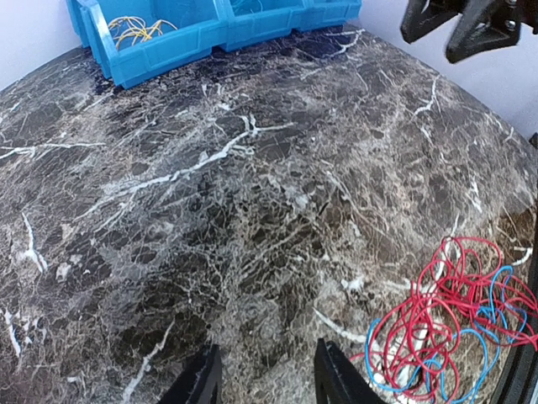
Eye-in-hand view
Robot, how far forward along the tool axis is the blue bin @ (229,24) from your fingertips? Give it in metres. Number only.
0.308

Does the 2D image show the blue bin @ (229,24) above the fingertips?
yes

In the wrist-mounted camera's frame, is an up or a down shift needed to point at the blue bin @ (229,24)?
up

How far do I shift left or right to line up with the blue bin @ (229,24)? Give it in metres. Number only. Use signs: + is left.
+0.045

